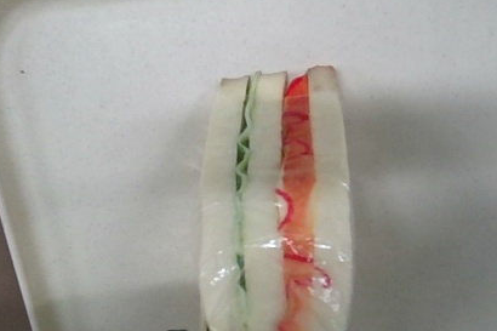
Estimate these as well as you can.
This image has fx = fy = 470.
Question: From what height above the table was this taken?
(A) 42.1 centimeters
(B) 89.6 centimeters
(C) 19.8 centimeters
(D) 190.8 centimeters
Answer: (C) 19.8 centimeters

